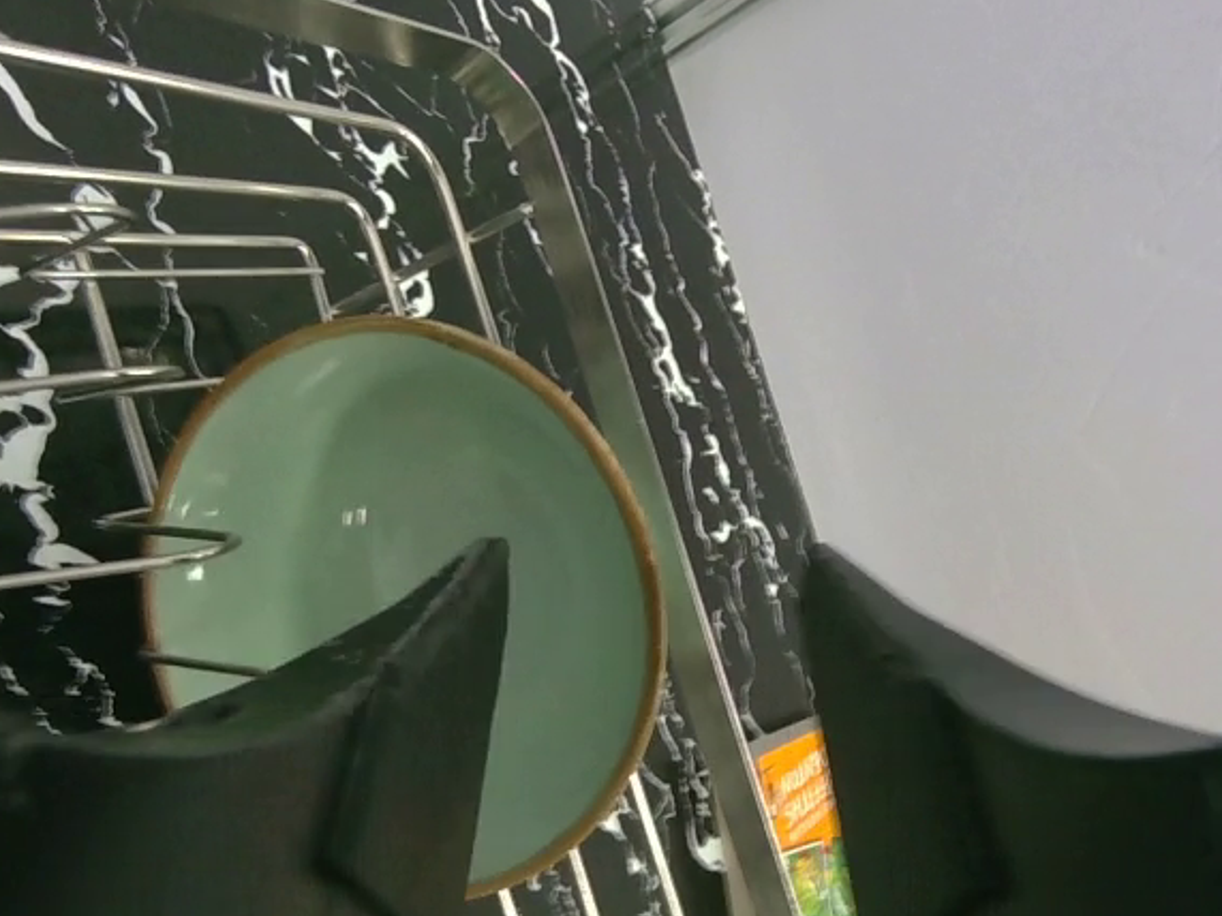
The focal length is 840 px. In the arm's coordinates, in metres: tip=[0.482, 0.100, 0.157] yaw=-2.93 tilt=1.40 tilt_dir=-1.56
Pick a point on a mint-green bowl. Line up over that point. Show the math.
Mint-green bowl: at (369, 444)
Going straight down, the gripper lands at: (607, 573)
Error right in the image ≈ -0.026 m
Error up in the image ≈ 0.031 m
Image right, in the arm's axes = (cos(yaw), sin(yaw)) = (cos(-2.93), sin(-2.93)) = (-0.978, -0.210)
Image up, in the arm's axes = (-sin(yaw), cos(yaw)) = (0.210, -0.978)
Move = error right × image right + error up × image up = -0.026 × (-0.978, -0.210) + 0.031 × (0.210, -0.978) = (0.032, -0.025) m
Target = tip + move = (0.482, 0.100) + (0.032, -0.025) = (0.514, 0.075) m
Distance to move = √(0.032² + (-0.025)²) = 0.041 m
Lined up before the move (within 0.02 m)? 0.041 ≥ 0.02, so no
